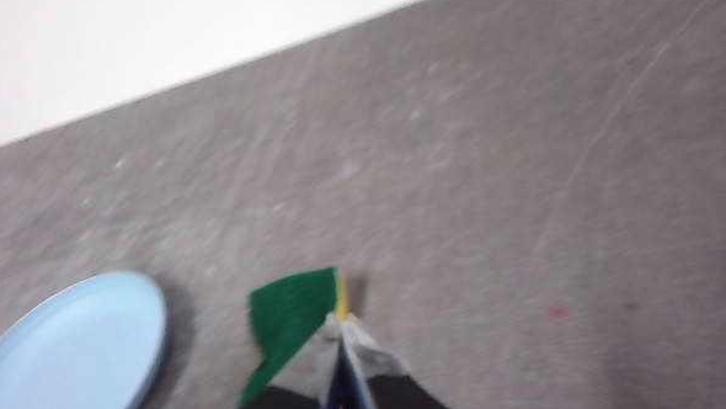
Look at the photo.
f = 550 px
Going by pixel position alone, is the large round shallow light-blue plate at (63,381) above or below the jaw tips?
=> The large round shallow light-blue plate at (63,381) appears below the jaw tips in the photo.
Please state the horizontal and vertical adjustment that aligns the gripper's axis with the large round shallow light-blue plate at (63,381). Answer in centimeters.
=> To center the large round shallow light-blue plate at (63,381) on the tool axis, the gripper moves 22.3 cm left and 20.5 cm down.
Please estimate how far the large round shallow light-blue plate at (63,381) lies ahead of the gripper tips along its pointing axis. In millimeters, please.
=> The approach-axis offset between the TCP and the large round shallow light-blue plate at (63,381) is 257 mm.
